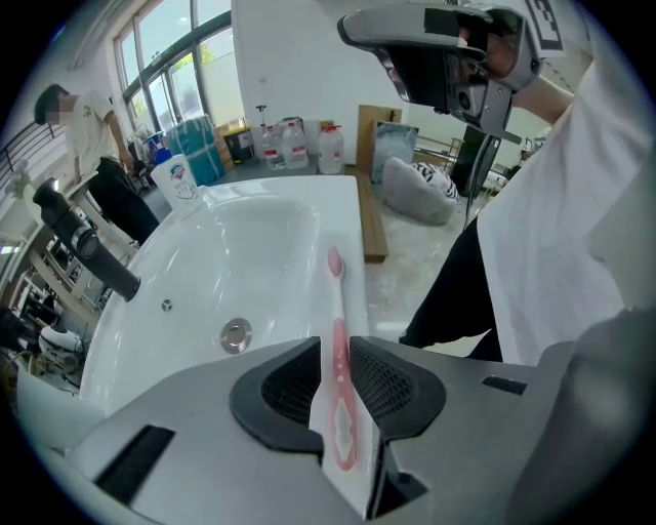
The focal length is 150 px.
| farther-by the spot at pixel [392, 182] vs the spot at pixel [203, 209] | 1.1 meters |
